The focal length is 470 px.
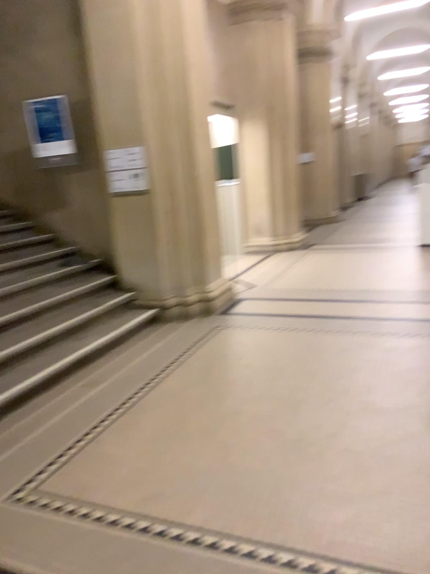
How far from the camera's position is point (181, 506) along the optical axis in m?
2.18

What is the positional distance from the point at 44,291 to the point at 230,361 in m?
2.12

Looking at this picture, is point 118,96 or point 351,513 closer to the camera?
point 351,513

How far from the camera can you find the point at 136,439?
2.78 m

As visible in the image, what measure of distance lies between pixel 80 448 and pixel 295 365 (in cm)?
170

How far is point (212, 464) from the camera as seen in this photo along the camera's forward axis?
2.47 m

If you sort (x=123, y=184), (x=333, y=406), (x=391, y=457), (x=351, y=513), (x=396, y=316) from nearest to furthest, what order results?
(x=351, y=513), (x=391, y=457), (x=333, y=406), (x=396, y=316), (x=123, y=184)

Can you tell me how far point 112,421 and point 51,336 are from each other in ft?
4.60

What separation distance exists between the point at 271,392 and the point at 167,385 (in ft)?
2.52

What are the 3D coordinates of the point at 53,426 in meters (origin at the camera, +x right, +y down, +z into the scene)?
(-1.03, 0.90, 3.01)

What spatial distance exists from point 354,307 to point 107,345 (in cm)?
252

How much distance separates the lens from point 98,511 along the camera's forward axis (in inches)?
86.2

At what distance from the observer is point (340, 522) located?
1990mm

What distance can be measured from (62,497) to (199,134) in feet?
12.4

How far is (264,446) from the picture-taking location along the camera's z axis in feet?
8.51

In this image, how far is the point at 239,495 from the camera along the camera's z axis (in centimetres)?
221

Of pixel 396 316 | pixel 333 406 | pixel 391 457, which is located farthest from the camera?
pixel 396 316

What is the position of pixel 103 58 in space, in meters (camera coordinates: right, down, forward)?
(-1.12, -2.25, 4.68)

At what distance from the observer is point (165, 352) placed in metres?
4.14

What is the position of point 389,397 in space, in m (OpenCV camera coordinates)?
(1.11, 0.71, 3.02)

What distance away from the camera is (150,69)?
182 inches

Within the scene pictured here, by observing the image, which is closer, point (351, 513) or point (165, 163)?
point (351, 513)
